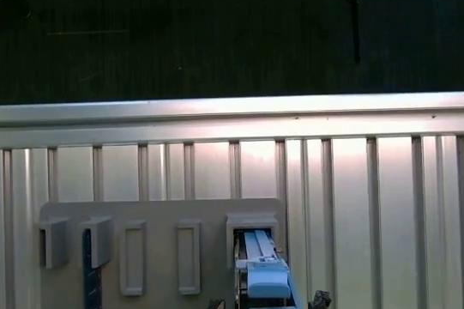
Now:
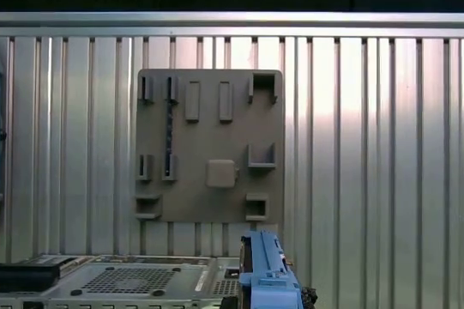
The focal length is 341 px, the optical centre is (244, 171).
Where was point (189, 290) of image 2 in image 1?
out of view
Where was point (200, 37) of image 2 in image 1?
[142, 144]
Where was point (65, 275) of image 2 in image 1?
out of view
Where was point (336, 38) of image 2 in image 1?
[369, 137]
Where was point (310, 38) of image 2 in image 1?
[326, 139]
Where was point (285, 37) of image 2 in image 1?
[284, 139]
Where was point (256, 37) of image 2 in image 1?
[237, 140]
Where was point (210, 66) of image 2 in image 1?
[161, 194]
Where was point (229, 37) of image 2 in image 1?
[191, 142]
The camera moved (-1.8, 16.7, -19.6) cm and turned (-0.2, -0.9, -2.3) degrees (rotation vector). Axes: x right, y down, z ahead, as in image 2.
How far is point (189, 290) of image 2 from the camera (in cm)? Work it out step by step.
Match in image 1: out of view, so can't triangulate
Depth ≈ 34.1 cm
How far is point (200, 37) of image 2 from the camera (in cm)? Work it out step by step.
Match in image 1: (142, 144)
Lens distortion: small
With the camera's turn undone = (142, 144) rotated by (0.2, 0.9, 2.3) degrees = (149, 139)
Shift in y = 139 - 37 = 102 px
Pixels from centre = 139 - 171 = -32 px
Depth = (focal length × move down - pixels from centre × move ahead) / shift = (341 × 16.7 - (-32) × (-19.6)) / 102 = (5694.7 - 627.2) / 102 = 5067.5 / 102 = 49.7 cm
